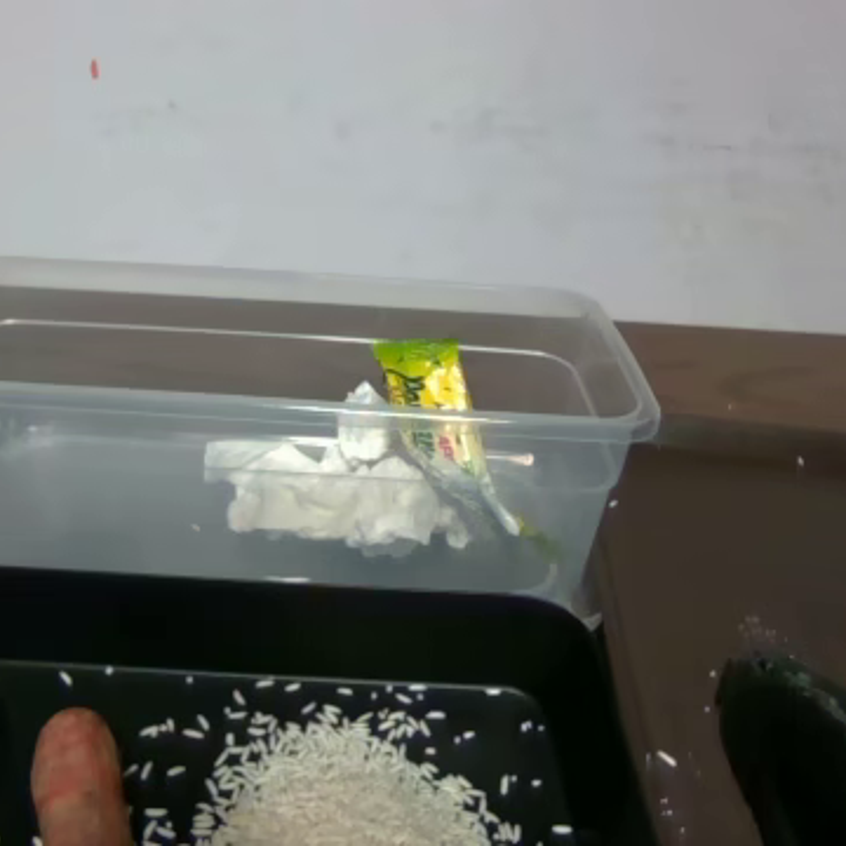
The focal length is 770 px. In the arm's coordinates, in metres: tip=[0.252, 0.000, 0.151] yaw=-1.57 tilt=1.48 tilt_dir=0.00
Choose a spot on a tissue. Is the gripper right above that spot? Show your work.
Tissue: pixel (318, 489)
Where the gripper would land: below the picture
Error right in the picture ≈ -0.009 m
Error up in the picture ≈ 0.174 m
Picture right, in the arm's axes = (cos(yaw), sin(yaw)) = (cos(-1.57), sin(-1.57)) = (0.001, -1.000)
Picture up, in the arm's axes = (-sin(yaw), cos(yaw)) = (1.000, 0.001)
Move = error right · picture right + error up · picture up = -0.009 · (0.001, -1.000) + 0.174 · (1.000, 0.001) = (0.174, 0.009) m
New position = tip + move = (0.252, 0.000) + (0.174, 0.009) = (0.426, 0.009) m
Length of the move = √(0.174² + 0.009²) = 0.174 m
Lined up (within 0.02 m)? 0.174 ≥ 0.02, so no
